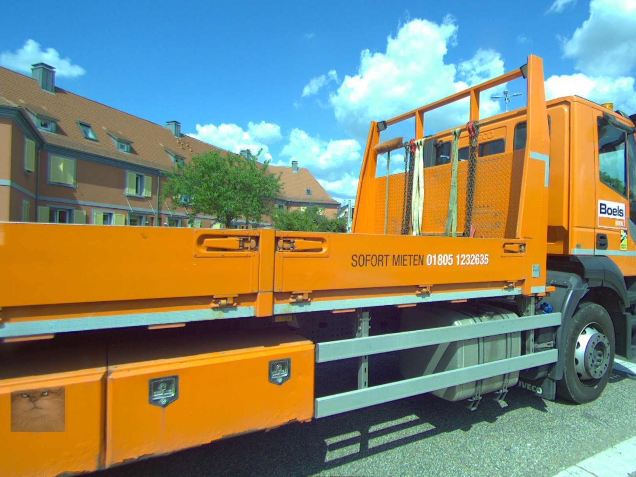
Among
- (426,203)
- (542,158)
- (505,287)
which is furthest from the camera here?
(426,203)

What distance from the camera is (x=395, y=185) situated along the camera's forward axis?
4790 mm

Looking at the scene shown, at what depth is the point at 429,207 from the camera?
14.1ft

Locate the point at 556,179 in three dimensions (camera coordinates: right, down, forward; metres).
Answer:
(2.24, -0.53, 3.56)

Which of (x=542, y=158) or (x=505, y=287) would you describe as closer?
(x=505, y=287)

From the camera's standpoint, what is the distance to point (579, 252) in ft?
12.0

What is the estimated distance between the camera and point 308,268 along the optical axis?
2038mm

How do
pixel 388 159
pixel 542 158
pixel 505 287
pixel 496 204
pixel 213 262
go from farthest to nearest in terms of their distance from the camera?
pixel 388 159 > pixel 496 204 > pixel 542 158 > pixel 505 287 > pixel 213 262

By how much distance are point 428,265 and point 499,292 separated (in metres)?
0.85

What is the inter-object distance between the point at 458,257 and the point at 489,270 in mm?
355

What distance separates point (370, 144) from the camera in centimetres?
507

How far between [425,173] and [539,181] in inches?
53.2

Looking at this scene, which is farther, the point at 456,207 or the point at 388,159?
the point at 388,159

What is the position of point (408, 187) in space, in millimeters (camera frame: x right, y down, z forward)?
(1064, -565, 4498)

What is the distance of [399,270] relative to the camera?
2.37 m

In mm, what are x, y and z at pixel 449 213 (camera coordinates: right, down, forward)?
(1355, -248, 3947)

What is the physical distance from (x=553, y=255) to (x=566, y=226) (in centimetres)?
40

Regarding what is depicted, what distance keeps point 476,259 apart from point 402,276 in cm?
69

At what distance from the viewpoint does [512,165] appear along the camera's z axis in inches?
133

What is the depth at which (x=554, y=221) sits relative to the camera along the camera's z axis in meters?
3.60

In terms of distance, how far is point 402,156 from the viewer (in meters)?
4.61

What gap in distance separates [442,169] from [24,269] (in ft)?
11.9

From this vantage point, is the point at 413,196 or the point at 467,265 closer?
the point at 467,265
